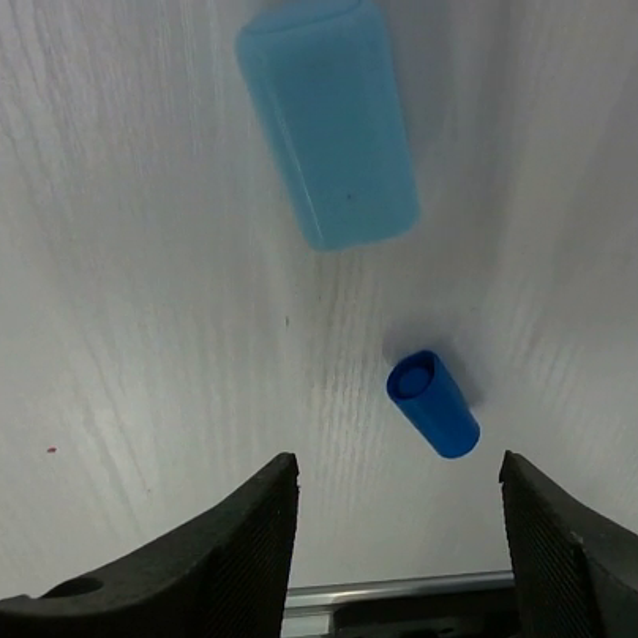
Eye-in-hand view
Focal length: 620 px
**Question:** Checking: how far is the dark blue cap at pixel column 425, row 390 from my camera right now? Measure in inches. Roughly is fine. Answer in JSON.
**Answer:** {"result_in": 6}

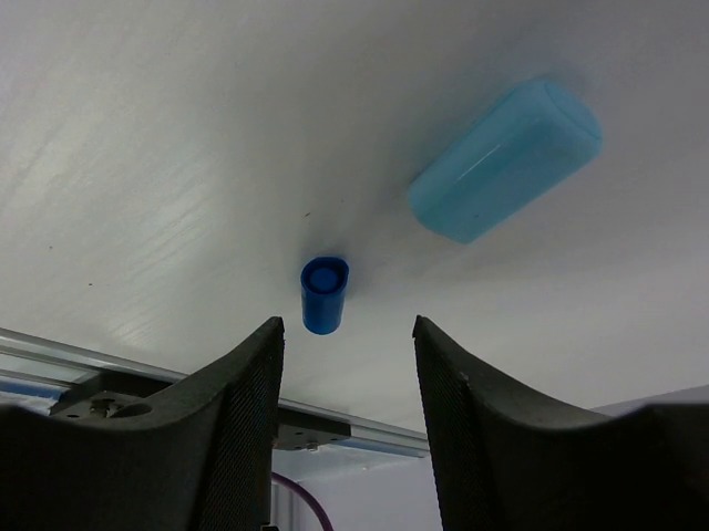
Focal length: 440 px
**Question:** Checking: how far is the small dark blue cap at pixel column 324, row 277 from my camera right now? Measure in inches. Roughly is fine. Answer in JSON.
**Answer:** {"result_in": 6}

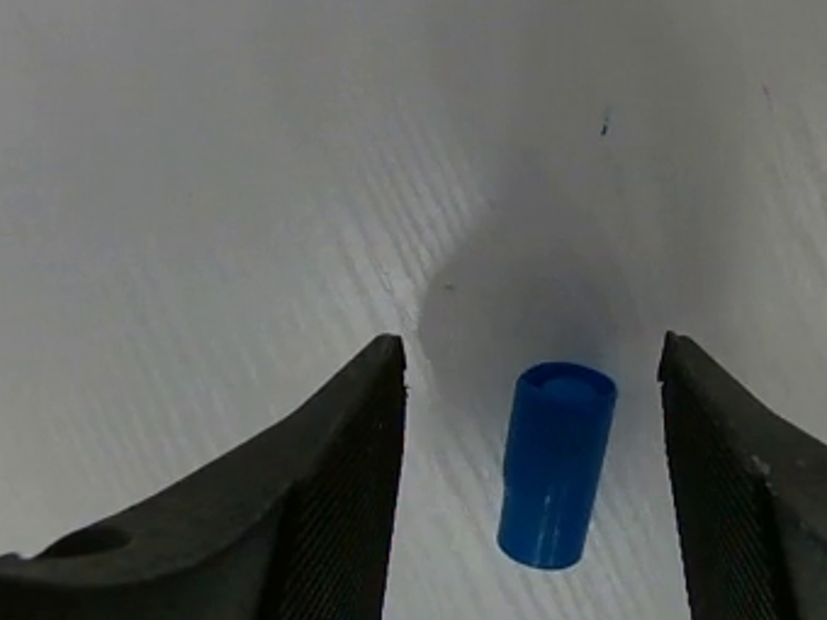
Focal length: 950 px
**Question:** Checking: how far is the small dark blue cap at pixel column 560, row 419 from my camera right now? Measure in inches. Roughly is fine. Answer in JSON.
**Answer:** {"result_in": 6}

